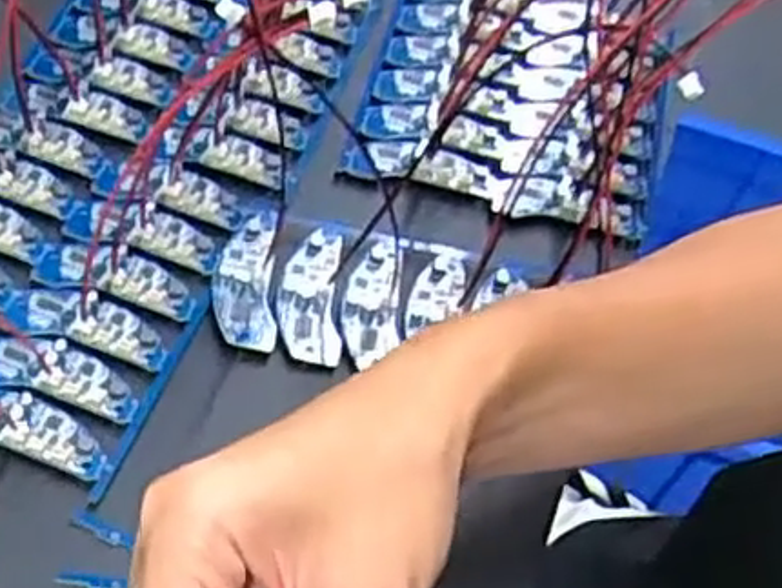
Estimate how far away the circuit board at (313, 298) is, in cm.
45.6
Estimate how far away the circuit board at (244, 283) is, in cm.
45.9
